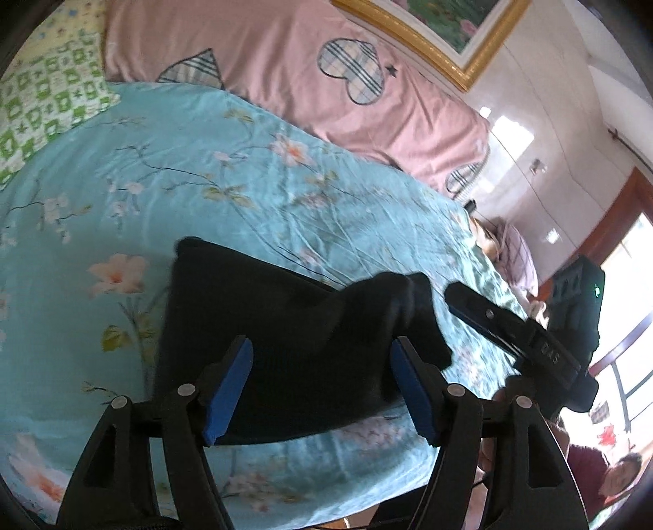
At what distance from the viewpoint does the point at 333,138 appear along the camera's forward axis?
59.7 centimetres

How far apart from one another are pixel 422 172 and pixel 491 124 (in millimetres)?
575

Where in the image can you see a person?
[612,481]

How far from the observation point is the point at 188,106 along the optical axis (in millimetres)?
382

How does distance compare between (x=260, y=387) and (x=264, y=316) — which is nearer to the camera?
(x=260, y=387)

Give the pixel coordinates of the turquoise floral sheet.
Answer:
(171, 179)

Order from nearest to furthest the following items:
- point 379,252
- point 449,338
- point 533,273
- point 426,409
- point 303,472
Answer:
1. point 426,409
2. point 303,472
3. point 449,338
4. point 379,252
5. point 533,273

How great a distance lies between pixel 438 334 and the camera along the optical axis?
19.5 cm

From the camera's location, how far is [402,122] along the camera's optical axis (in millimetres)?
599

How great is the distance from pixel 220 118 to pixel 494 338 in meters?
0.571

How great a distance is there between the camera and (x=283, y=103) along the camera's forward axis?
498mm

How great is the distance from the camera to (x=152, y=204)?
0.251 metres

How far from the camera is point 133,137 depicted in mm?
290

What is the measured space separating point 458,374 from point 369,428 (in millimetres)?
161

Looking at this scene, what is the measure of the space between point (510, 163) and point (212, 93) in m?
1.392

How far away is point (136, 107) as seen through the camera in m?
0.326

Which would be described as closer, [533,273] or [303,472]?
[303,472]

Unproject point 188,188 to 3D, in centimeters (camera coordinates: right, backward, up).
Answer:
(-18.1, -29.5, 11.6)

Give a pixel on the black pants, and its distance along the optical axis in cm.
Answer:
[285,326], 16.2 cm

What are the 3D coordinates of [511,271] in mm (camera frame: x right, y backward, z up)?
(1165, -1214, 15)
